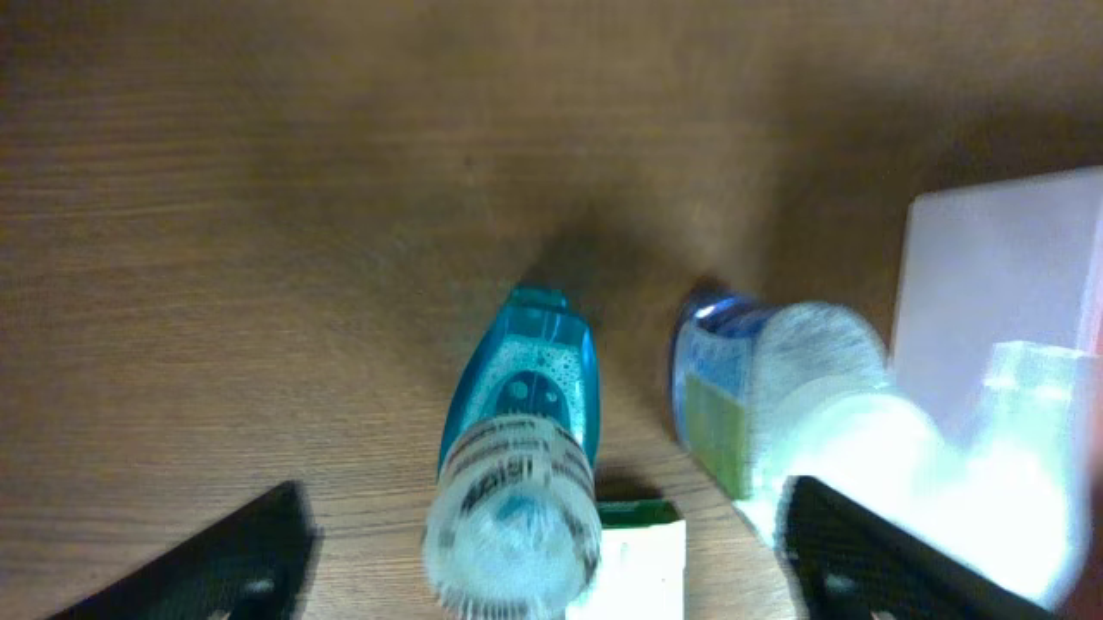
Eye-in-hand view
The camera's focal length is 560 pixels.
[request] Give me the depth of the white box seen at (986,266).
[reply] 217 millimetres
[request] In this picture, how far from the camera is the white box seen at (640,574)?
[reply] 250 millimetres
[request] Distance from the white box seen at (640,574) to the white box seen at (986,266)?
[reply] 191 millimetres
